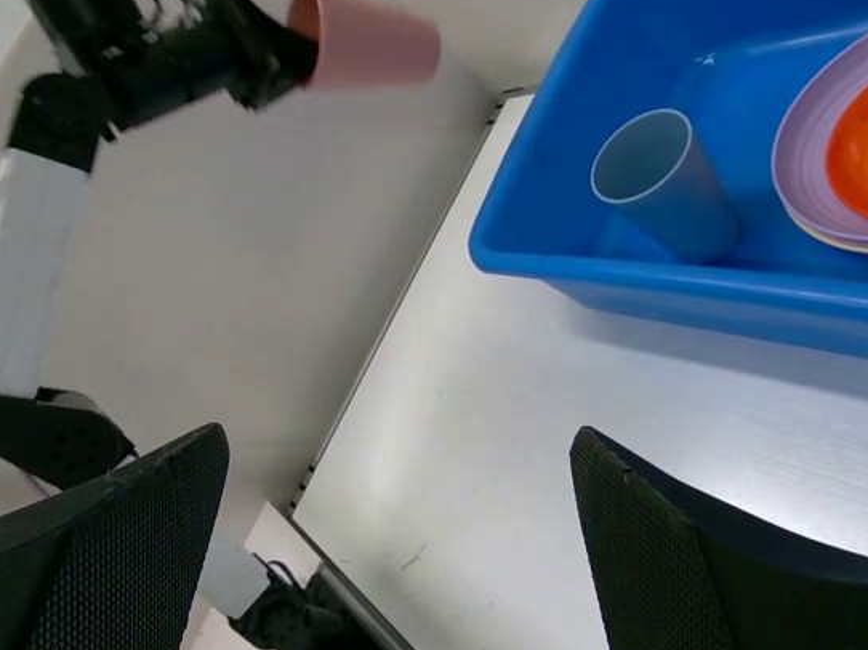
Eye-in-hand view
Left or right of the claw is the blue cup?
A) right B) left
A
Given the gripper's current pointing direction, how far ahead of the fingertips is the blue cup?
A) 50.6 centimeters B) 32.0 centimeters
B
